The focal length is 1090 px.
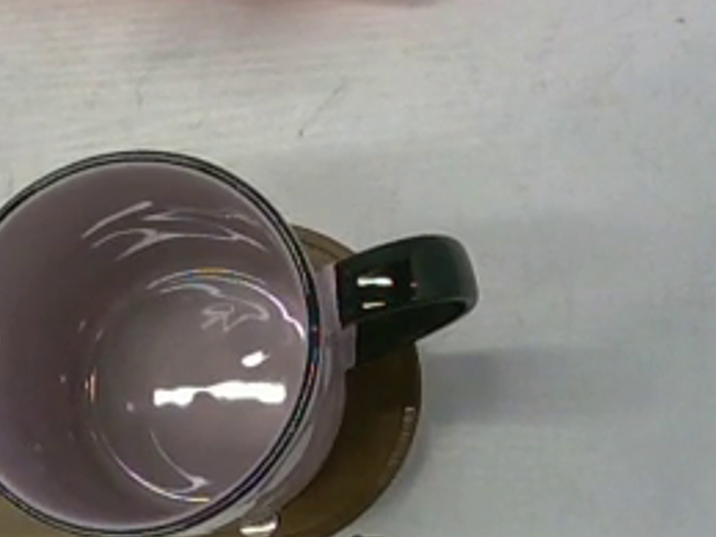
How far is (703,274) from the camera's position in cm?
34.2

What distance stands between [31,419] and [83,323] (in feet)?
0.135

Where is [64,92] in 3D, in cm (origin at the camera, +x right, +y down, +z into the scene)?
(-10.2, -6.2, 37.7)

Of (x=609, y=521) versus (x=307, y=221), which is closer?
(x=609, y=521)

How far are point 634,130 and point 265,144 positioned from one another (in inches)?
4.45

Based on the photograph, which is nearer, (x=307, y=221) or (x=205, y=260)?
(x=205, y=260)

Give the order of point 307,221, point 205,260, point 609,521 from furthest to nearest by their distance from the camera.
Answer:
point 307,221
point 609,521
point 205,260

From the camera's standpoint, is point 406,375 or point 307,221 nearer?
point 406,375

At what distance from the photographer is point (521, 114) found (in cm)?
35.9

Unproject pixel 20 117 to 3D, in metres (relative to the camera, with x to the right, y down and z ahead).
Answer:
(-0.118, -0.054, 0.377)

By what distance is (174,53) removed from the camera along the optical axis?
37.6cm

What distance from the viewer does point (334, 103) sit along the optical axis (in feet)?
1.203

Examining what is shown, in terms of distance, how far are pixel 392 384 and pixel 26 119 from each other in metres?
0.164

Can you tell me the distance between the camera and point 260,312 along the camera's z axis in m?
0.320

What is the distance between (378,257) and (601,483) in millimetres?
123

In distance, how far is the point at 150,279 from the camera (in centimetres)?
31.4

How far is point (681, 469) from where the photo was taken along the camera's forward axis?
12.95 inches

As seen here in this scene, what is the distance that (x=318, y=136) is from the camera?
0.364 m

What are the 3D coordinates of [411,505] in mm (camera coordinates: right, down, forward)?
(16, 72, 333)

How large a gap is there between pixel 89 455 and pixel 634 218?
0.177m

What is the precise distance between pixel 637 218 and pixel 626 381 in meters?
0.049

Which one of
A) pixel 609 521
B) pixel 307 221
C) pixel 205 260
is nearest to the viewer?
pixel 205 260

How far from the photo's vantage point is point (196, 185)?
25.1 cm
